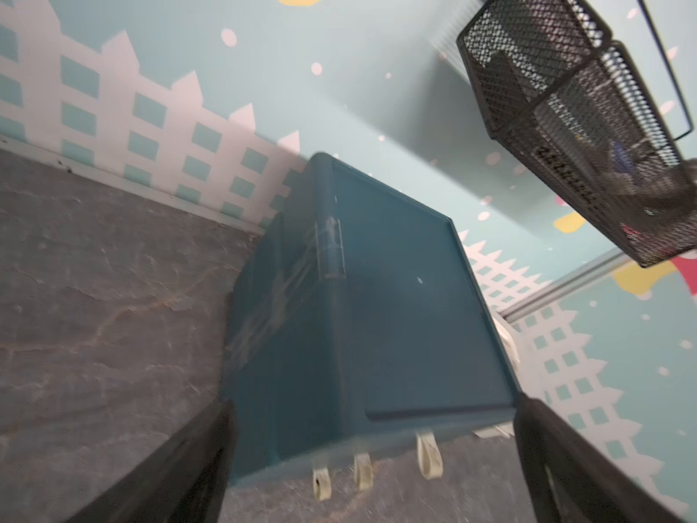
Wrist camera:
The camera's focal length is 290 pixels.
Prompt: Is it the case that pixel column 666, row 93 is closer to the camera than pixel column 98, row 327?
Response: nope

Prompt: How do pixel column 685, row 434 and pixel column 162, row 130 compare, which is closer to the camera? Reply in plain English.
Response: Between pixel column 685, row 434 and pixel column 162, row 130, the one more in the foreground is pixel column 162, row 130.

Prompt: depth from camera for pixel column 202, row 423
In cm, please. Reply in plain English.
Response: The distance between the camera and pixel column 202, row 423 comes out to 8.5 centimeters.

Prompt: Of the two, pixel column 197, row 379 and pixel column 143, row 480, which is closest to the camera? Reply in plain English.
Response: Pixel column 197, row 379 and pixel column 143, row 480 differ in depth, and the closer of them is pixel column 143, row 480.

